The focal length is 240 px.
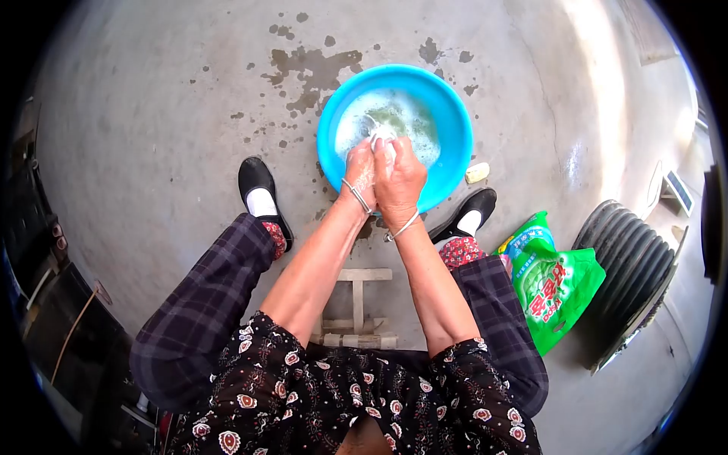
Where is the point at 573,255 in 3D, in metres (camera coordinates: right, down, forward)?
(0.457, 0.064, 0.352)

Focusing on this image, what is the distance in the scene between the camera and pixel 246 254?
0.350 meters

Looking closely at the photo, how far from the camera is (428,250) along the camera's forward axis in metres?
0.302

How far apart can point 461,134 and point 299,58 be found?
32.6 centimetres

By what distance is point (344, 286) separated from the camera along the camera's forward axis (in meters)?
0.631

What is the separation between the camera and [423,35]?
0.328m

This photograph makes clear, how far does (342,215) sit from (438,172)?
0.227m

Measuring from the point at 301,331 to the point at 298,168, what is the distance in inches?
12.78

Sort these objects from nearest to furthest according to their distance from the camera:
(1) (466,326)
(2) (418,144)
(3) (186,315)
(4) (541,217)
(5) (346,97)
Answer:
(3) (186,315) → (1) (466,326) → (5) (346,97) → (2) (418,144) → (4) (541,217)

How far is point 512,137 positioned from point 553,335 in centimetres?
46.2

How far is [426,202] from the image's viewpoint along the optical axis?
411 mm

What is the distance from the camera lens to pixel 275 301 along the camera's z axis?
252mm

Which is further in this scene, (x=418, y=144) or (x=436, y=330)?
(x=418, y=144)

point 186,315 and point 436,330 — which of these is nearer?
point 186,315

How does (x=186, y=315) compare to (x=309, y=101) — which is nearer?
(x=186, y=315)

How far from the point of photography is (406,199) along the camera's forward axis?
291 mm

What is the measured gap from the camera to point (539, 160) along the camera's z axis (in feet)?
1.527

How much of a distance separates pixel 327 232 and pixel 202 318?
19.4cm

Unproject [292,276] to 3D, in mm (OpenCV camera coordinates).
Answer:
(-84, 59, 263)

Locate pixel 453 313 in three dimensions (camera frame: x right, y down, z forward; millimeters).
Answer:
(121, 116, 282)

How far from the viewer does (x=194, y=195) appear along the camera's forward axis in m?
0.478

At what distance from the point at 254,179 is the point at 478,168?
1.595 feet

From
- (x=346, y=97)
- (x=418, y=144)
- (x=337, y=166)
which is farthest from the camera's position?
(x=418, y=144)
